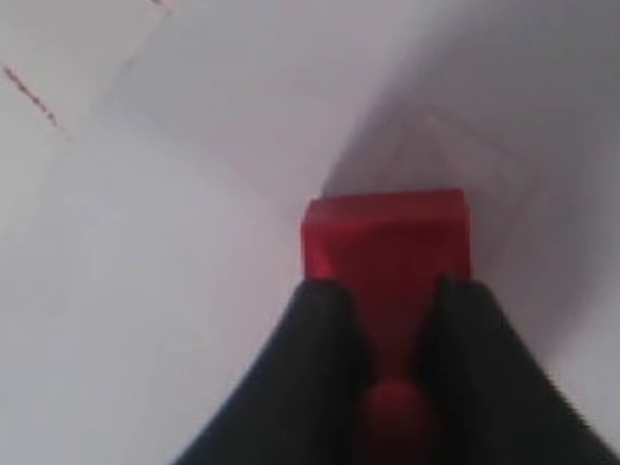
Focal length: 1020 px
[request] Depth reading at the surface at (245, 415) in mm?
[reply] 90 millimetres.
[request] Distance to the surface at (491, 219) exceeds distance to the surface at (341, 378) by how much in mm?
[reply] 37 millimetres.
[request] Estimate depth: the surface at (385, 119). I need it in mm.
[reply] 134 millimetres.
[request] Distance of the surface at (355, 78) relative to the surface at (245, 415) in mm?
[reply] 57 millimetres.
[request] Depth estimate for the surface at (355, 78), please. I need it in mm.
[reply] 133 millimetres.
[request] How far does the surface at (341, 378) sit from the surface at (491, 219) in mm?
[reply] 46 millimetres.
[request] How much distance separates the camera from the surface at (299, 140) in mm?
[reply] 136 millimetres.
